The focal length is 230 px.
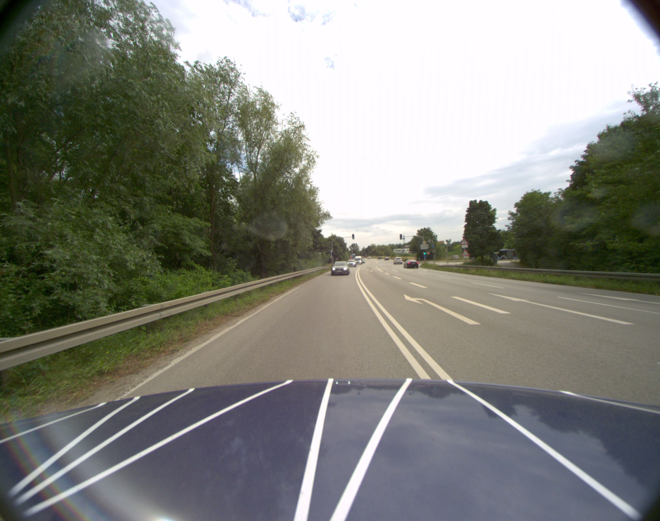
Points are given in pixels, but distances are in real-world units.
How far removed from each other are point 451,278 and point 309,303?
14.7 m

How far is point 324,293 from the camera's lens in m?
11.7

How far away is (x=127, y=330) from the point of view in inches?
153

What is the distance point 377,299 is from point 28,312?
936cm

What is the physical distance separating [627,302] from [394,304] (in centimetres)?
832

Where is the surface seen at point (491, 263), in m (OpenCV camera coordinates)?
(26.14, 0.10, 37.77)

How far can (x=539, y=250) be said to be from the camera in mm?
33071

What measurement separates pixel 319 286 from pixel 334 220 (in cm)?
1514

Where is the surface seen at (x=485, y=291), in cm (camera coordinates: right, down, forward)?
(768, 141, 1154)

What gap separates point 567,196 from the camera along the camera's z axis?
25173 millimetres

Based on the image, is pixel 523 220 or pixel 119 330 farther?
pixel 523 220

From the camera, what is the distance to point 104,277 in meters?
5.94

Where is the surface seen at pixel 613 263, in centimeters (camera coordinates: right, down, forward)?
(2285, 3, 1880)

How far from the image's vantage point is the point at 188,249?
10.8 m

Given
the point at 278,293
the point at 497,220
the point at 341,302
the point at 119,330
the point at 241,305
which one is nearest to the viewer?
the point at 119,330

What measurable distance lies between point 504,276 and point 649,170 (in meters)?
9.10

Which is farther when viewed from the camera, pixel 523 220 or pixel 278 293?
pixel 523 220

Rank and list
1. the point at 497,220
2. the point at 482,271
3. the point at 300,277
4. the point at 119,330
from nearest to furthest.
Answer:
1. the point at 119,330
2. the point at 300,277
3. the point at 482,271
4. the point at 497,220

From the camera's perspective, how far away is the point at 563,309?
23.6 feet

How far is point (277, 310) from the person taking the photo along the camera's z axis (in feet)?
25.8

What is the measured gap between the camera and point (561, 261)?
25975mm

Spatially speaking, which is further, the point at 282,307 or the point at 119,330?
the point at 282,307

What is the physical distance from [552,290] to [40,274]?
18.1 m
